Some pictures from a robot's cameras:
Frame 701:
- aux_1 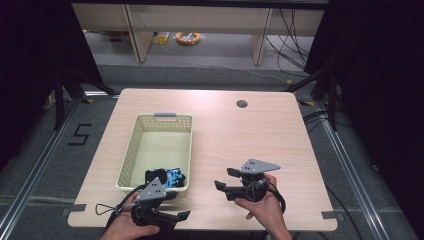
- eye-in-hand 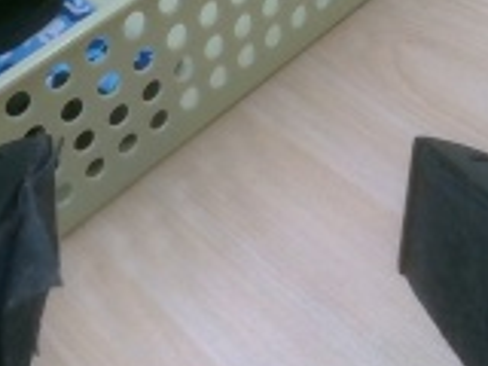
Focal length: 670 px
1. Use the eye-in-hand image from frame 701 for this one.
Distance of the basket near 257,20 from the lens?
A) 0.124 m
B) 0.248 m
B) 0.248 m
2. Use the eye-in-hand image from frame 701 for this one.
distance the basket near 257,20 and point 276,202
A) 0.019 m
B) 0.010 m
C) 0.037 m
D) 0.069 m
D) 0.069 m
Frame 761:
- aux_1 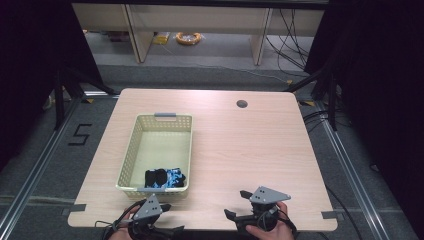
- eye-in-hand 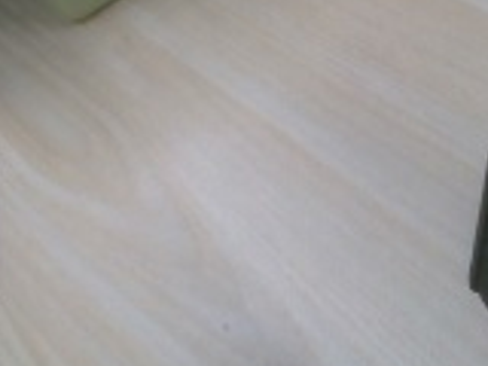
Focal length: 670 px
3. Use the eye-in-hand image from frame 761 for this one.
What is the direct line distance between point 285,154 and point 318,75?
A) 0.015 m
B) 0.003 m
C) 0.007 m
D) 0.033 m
D) 0.033 m
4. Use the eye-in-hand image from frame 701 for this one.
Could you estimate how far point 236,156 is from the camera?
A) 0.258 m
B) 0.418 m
A) 0.258 m
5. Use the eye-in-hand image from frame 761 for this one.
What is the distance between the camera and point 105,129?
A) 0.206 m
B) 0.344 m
A) 0.206 m
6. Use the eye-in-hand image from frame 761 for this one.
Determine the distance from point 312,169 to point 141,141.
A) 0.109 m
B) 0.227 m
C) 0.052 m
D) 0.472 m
C) 0.052 m
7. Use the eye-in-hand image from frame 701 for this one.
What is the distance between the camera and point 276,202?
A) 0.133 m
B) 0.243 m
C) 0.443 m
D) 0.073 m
B) 0.243 m
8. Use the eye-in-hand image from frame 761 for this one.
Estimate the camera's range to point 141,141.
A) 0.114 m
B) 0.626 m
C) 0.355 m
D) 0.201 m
D) 0.201 m
